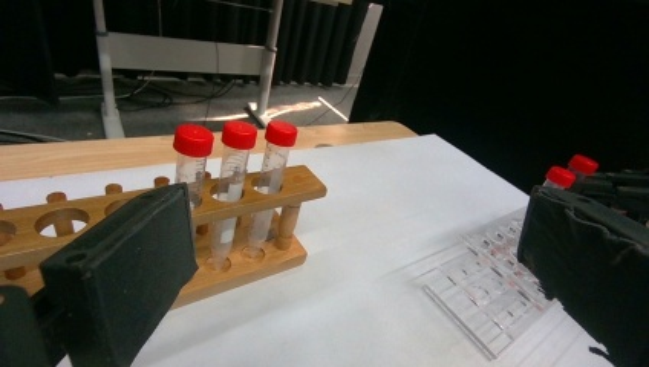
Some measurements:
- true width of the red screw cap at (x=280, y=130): 0.02m
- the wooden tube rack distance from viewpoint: 0.16m
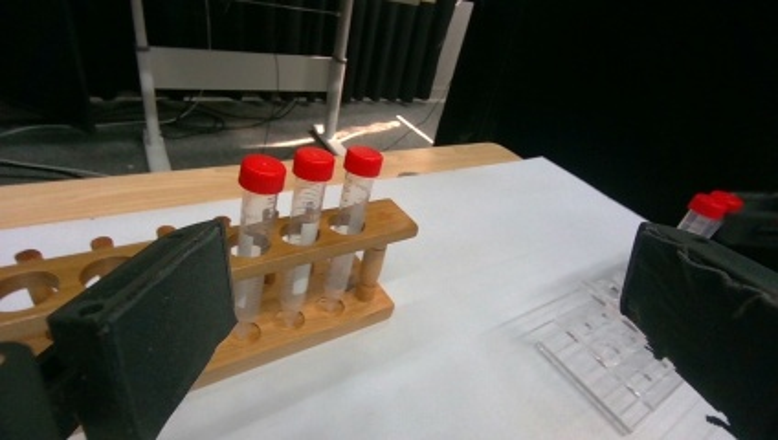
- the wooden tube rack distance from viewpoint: 0.17m
